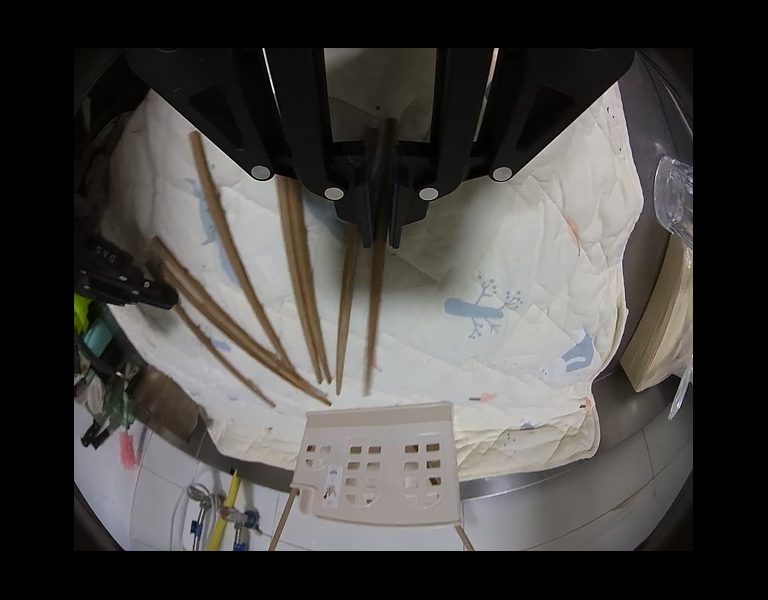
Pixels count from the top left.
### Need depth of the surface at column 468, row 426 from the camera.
Looks like 26.9 cm.

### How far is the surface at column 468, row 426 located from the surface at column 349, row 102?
Estimated: 34.6 cm.

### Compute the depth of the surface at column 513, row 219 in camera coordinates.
Estimated at 11.8 cm.

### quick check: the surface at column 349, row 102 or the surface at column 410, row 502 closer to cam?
The surface at column 349, row 102, I think.

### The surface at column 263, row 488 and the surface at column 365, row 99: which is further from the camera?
The surface at column 263, row 488, I'd say.

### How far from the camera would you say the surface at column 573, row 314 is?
Its depth is about 15.4 cm.

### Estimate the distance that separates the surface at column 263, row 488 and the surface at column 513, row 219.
Best guess: 56.5 cm.

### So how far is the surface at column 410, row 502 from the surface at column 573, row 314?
Estimated: 22.4 cm.

